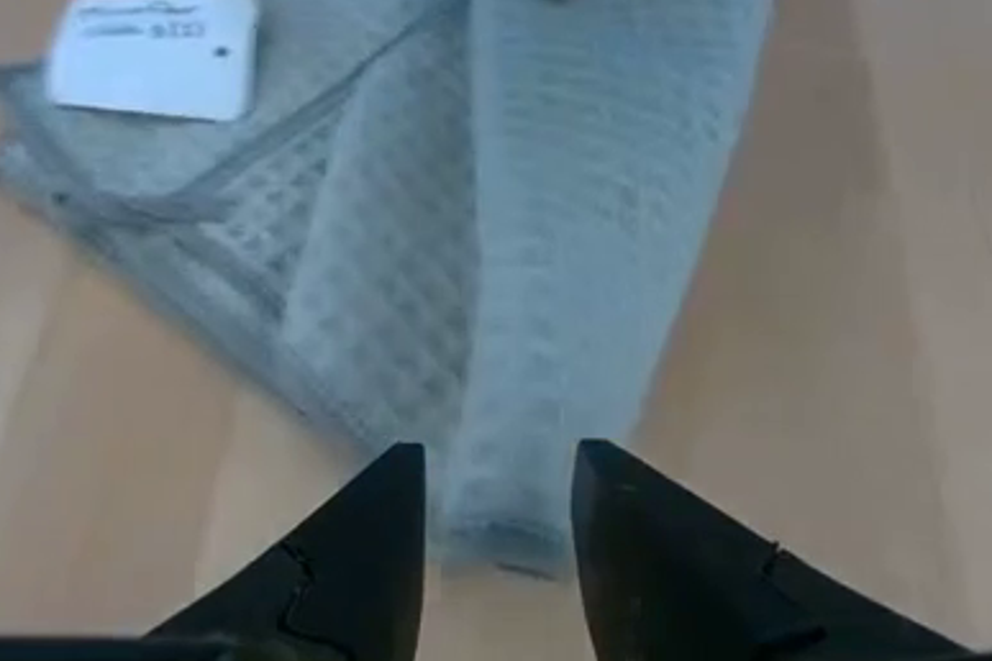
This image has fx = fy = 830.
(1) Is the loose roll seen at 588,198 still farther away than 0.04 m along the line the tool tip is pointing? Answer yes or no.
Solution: Yes
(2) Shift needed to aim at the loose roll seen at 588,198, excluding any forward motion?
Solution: Right by 0.020 m and up by 0.025 m
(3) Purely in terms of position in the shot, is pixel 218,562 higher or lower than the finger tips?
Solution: Lower
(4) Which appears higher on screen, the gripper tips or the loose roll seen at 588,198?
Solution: The loose roll seen at 588,198
